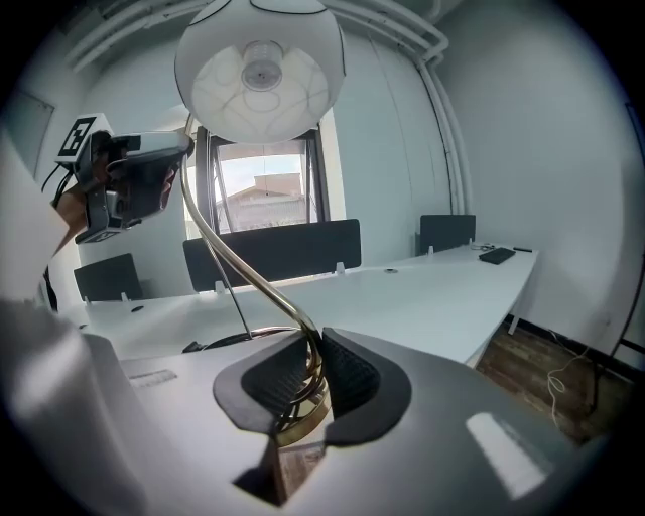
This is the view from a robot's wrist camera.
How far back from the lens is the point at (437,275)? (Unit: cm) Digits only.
55.6
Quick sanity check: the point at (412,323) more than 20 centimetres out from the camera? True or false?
True.
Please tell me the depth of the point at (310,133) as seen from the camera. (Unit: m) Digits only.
0.879
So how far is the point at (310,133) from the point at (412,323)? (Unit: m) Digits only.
1.185
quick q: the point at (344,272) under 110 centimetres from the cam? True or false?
True.
